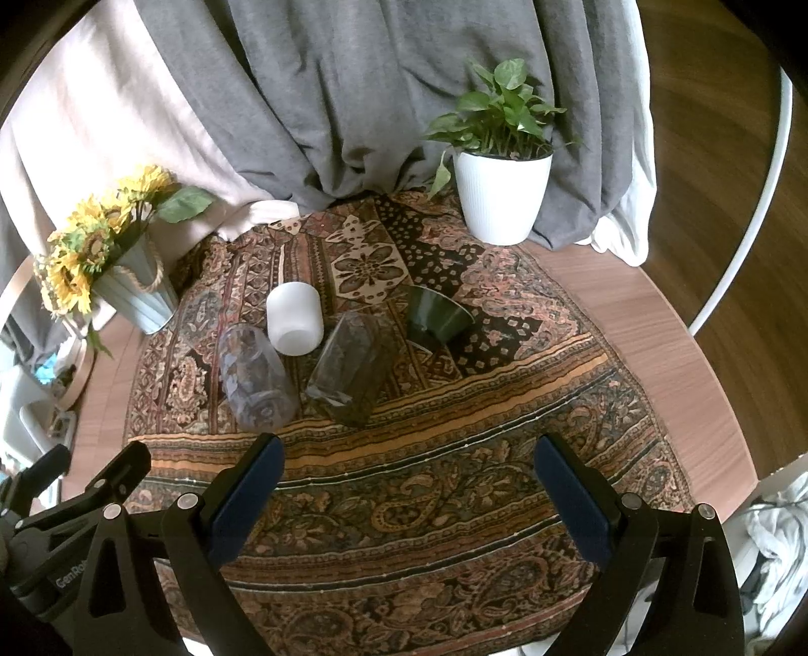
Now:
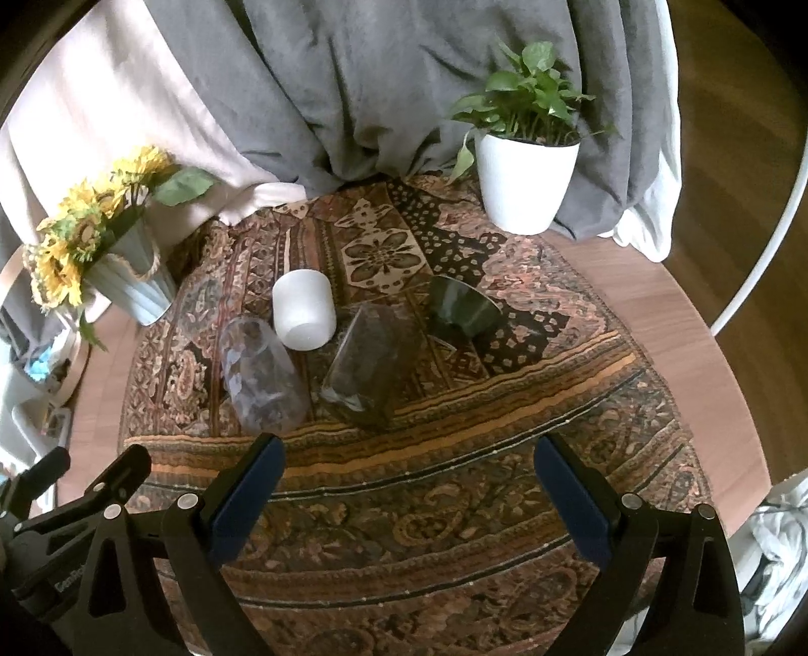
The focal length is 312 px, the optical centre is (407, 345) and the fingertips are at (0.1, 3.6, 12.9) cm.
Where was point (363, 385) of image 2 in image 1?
[346, 387]
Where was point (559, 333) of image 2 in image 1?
[531, 336]
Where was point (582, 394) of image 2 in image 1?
[552, 392]
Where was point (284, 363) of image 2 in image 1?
[277, 368]
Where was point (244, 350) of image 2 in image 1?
[240, 356]
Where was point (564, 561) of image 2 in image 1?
[534, 550]
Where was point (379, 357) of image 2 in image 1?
[361, 361]
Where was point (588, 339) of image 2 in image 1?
[559, 342]
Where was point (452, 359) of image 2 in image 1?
[428, 361]
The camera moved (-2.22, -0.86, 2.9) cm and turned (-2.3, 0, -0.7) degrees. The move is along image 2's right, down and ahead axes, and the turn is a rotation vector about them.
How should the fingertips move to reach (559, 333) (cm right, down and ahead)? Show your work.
In image 1: (531, 336)
Lens distortion: too large to triangulate
Depth ≈ 31.2 cm
Right of the camera ≈ 16.5 cm
Down from the camera ≈ -1.4 cm
Offset = (right, down, depth) - fingertips = (16.5, -1.4, 31.2) - (0.1, 3.6, 12.9) = (16.4, -5.0, 18.3) cm
If I closed now, would that point be between the fingertips? no
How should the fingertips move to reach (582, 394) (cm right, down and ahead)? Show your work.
In image 1: (552, 392)
Lens distortion: too large to triangulate
Depth ≈ 26.9 cm
Right of the camera ≈ 17.1 cm
Down from the camera ≈ 4.8 cm
Offset = (right, down, depth) - fingertips = (17.1, 4.8, 26.9) - (0.1, 3.6, 12.9) = (17.0, 1.2, 14.0) cm
If I closed now, would that point be between the fingertips? no
